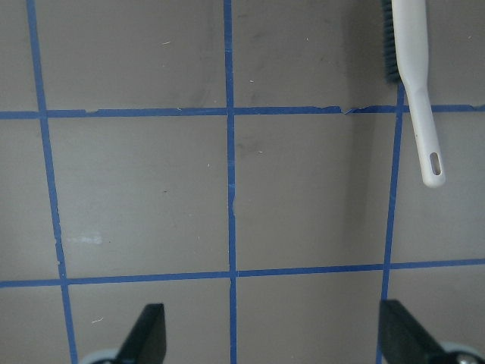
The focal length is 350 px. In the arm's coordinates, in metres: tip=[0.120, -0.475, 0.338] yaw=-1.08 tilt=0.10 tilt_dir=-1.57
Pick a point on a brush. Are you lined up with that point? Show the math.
Brush: at (405, 15)
Going straight down, the gripper lands at: (234, 188)
Error right in the picture ≈ 0.204 m
Error up in the picture ≈ 0.211 m
Picture right, in the arm's axes = (cos(yaw), sin(yaw)) = (cos(-1.08), sin(-1.08)) = (0.471, -0.882)
Picture up, in the arm's axes = (-sin(yaw), cos(yaw)) = (0.882, 0.471)
Move = error right × picture right + error up × picture up = 0.204 × (0.471, -0.882) + 0.211 × (0.882, 0.471) = (0.282, -0.081) m
Target = tip + move = (0.120, -0.475) + (0.282, -0.081) = (0.402, -0.556) m
Length of the move = √(0.282² + (-0.081)²) = 0.293 m
Lined up (within 0.02 m)? 0.293 ≥ 0.02, so no
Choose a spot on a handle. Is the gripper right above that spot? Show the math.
Handle: at (420, 108)
Going straight down, the gripper lands at: (234, 188)
Error right in the picture ≈ 0.227 m
Error up in the picture ≈ 0.103 m
Picture right, in the arm's axes = (cos(yaw), sin(yaw)) = (cos(-1.08), sin(-1.08)) = (0.471, -0.882)
Picture up, in the arm's axes = (-sin(yaw), cos(yaw)) = (0.882, 0.471)
Move = error right × picture right + error up × picture up = 0.227 × (0.471, -0.882) + 0.103 × (0.882, 0.471) = (0.198, -0.152) m
Target = tip + move = (0.120, -0.475) + (0.198, -0.152) = (0.318, -0.627) m
Length of the move = √(0.198² + (-0.152)²) = 0.250 m
Lined up (within 0.02 m)? 0.250 ≥ 0.02, so no
